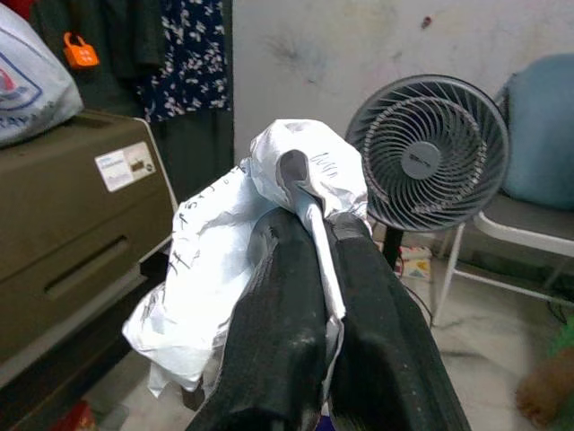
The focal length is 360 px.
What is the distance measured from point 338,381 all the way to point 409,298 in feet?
0.063

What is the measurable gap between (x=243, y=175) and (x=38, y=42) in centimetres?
60.1

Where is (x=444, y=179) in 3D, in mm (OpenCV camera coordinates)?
(252, -55, 584)

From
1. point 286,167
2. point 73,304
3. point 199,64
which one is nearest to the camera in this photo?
point 286,167

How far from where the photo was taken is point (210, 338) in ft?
0.312

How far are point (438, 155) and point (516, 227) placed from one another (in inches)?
21.54

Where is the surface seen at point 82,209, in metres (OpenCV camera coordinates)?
(-0.258, -0.005, 0.462)

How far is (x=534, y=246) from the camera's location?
94.7 cm

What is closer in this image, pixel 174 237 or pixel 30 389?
pixel 174 237

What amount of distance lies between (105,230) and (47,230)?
0.076 metres

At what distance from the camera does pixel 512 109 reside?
110.9 centimetres

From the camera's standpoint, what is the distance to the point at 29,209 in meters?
0.407

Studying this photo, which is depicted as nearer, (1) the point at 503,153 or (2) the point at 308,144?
(2) the point at 308,144

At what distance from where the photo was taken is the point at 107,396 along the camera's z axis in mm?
890

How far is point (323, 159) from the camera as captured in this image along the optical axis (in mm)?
92

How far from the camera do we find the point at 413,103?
22.44 inches

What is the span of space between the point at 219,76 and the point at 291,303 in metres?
1.335

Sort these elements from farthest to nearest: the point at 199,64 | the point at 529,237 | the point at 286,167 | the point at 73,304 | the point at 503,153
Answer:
1. the point at 199,64
2. the point at 529,237
3. the point at 503,153
4. the point at 73,304
5. the point at 286,167

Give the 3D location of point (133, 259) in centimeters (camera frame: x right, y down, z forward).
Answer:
(-22.5, 6.8, 54.0)

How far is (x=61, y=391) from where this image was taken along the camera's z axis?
18.45 inches

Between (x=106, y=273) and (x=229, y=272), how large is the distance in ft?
1.484

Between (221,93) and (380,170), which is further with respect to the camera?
(221,93)

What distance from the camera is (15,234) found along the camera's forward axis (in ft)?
1.300
